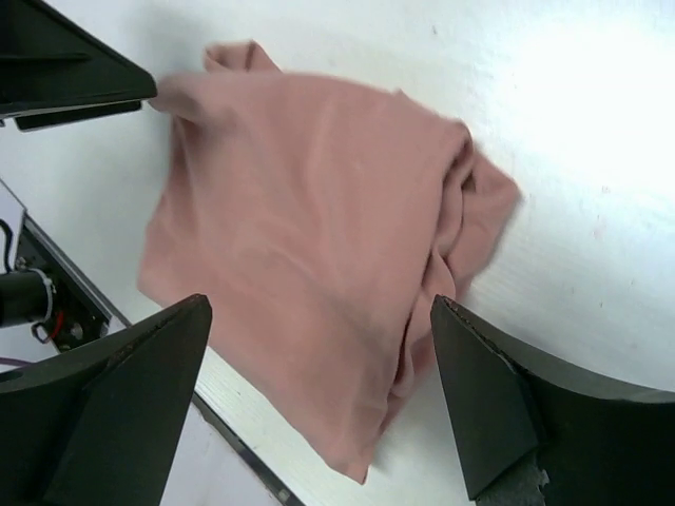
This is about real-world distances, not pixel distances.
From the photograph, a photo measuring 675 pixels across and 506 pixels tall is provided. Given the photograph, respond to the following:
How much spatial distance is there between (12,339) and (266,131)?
0.562 m

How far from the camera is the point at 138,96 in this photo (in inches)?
9.33

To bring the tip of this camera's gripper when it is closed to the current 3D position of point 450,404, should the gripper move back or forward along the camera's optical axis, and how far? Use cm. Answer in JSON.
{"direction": "back", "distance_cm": 2.3}

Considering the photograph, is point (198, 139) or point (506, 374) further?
point (198, 139)

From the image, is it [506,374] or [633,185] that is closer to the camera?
[506,374]

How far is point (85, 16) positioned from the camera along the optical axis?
42.4 cm

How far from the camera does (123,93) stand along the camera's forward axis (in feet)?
0.758

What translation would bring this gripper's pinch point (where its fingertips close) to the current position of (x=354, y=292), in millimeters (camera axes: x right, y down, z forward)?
(17, 3, 101)

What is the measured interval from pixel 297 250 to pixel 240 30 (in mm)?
184

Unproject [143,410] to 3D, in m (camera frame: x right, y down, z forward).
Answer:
(-0.047, 0.037, 0.099)

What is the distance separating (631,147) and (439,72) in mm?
107

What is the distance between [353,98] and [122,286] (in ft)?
1.067

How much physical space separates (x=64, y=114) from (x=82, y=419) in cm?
27.6

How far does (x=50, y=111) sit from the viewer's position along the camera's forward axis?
0.214 metres

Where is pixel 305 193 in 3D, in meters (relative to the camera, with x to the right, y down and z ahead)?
(-0.021, -0.042, 0.262)

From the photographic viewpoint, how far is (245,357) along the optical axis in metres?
0.287

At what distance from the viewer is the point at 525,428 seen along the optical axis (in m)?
0.077

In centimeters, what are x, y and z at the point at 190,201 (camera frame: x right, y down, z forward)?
(-11.5, -4.5, 32.1)

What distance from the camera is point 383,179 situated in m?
0.235

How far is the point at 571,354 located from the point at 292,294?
0.165 meters

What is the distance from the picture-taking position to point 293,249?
0.269 m

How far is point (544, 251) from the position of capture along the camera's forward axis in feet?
0.708

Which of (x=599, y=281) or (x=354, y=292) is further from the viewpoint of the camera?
(x=354, y=292)

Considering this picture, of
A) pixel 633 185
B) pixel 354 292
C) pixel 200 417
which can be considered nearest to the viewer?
pixel 633 185

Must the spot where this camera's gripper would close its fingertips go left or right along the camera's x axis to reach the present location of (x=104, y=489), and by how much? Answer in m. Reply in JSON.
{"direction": "left", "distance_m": 0.042}

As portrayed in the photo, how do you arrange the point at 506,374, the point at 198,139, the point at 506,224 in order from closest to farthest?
the point at 506,374
the point at 506,224
the point at 198,139

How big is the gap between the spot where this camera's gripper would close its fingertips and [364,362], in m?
0.113
